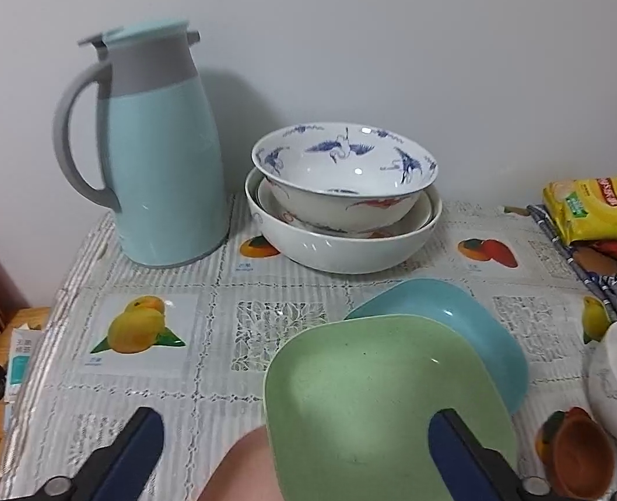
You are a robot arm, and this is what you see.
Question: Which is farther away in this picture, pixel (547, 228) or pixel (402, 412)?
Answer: pixel (547, 228)

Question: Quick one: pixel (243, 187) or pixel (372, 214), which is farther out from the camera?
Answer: pixel (243, 187)

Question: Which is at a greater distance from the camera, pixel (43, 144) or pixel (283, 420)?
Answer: pixel (43, 144)

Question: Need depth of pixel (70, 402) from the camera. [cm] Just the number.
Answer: 21.9

